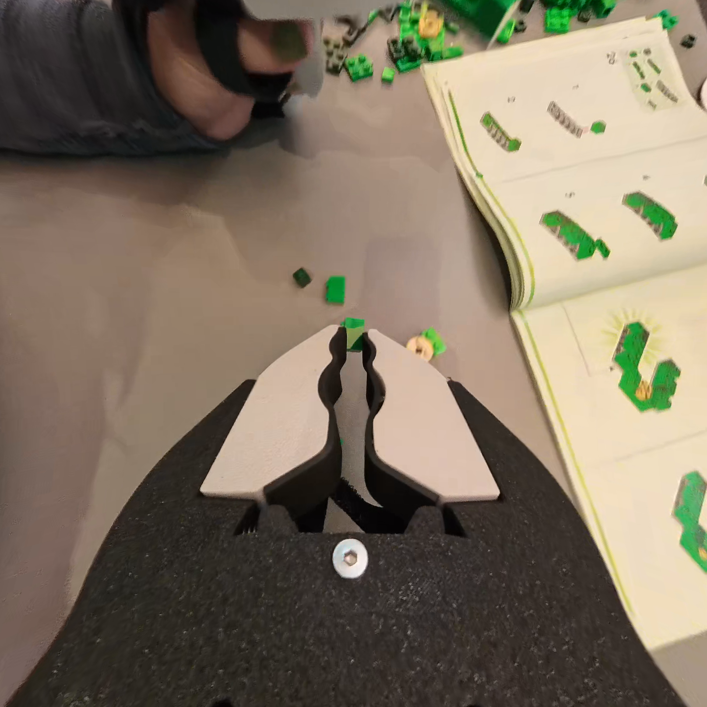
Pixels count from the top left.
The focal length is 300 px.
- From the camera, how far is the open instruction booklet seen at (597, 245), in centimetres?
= 17.1
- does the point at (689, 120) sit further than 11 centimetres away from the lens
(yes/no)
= Yes.
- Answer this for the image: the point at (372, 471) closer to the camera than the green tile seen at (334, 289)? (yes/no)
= Yes.
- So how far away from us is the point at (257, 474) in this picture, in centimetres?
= 6.7
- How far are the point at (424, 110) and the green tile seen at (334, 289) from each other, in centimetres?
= 15.0
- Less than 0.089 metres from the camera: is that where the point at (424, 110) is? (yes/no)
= No.
